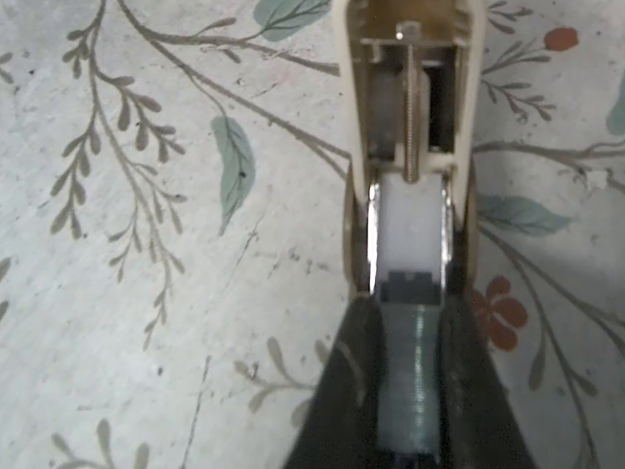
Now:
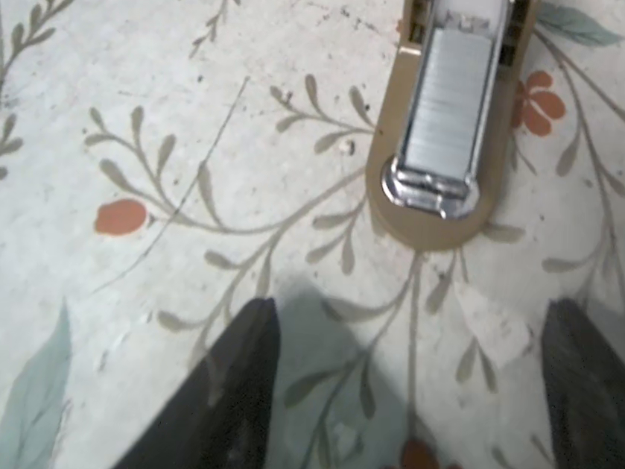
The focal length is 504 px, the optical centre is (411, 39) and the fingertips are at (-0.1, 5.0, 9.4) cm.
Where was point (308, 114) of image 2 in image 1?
[277, 384]
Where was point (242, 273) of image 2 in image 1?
out of view
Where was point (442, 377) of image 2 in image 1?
out of view
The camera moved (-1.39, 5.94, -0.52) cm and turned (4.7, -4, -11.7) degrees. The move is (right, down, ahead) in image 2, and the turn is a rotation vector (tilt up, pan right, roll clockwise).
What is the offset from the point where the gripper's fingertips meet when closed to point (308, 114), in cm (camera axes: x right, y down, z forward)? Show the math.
Same point in image 1: (277, 384)
Lens distortion: small
Corrected for the turn = (277, 384) rotated by (-4.7, 4, 11.7) degrees = (234, 407)
Shift in y = 407 - 114 = 293 px
Pixels from centre = 407 - 39 = 368 px
Depth = (focal length × move down - pixels from centre × move ahead) / shift = (504 × 5.94 - 368 × (-0.52)) / 293 = (2993.76 - (-191.36)) / 293 = 3185.12 / 293 = 10.9 cm
Right of the camera = (x - centre x) × depth / focal length = (308 - 411) × 10.9 / 504 = -2.2 cm
Down from the camera = (y - centre y) × depth / focal length = (114 - 39) × 10.9 / 504 = 1.6 cm
From the fingertips = (right, down, depth) - fingertips = (-2.2, 1.6, 10.9) - (-0.1, 5.0, 9.4) = (-2.1, -3.4, 1.5) cm
Would the fingertips close on that exact spot? no
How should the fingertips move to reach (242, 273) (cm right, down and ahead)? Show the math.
Same point in image 1: out of view, so can't triangulate
Depth by eye ≈ 10.3 cm
Right of the camera ≈ -3.5 cm
Down from the camera ≈ 4.5 cm
From the fingertips = (right, down, depth) - fingertips = (-3.5, 4.5, 10.3) - (-0.1, 5.0, 9.4) = (-3.4, -0.5, 0.9) cm
Would the fingertips close on that exact spot? maybe
